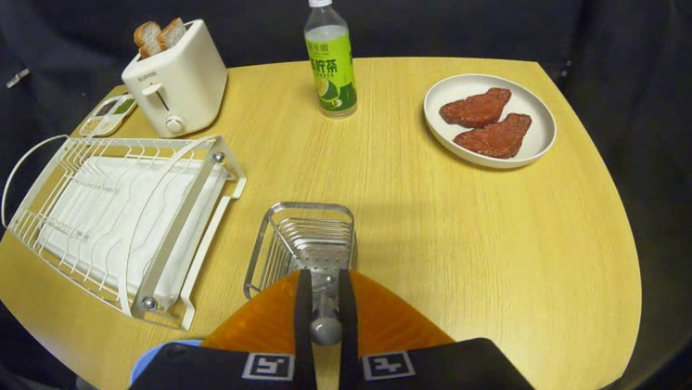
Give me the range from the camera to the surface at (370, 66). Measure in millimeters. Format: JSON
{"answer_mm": 516}
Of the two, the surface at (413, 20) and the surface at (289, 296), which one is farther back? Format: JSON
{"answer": "surface at (413, 20)"}
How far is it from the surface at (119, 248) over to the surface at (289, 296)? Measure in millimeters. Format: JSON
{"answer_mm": 352}
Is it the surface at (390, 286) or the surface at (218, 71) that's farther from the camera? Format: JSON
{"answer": "surface at (218, 71)"}
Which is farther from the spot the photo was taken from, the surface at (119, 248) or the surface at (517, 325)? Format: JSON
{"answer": "surface at (119, 248)"}
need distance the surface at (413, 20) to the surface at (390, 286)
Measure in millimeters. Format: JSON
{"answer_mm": 590}
